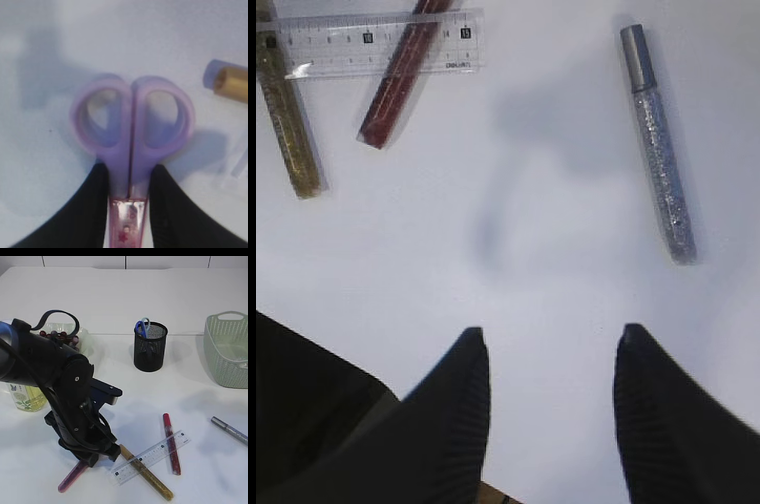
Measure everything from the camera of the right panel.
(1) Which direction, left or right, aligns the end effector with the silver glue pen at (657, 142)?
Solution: right
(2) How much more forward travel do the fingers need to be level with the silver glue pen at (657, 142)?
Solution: 0.167 metres
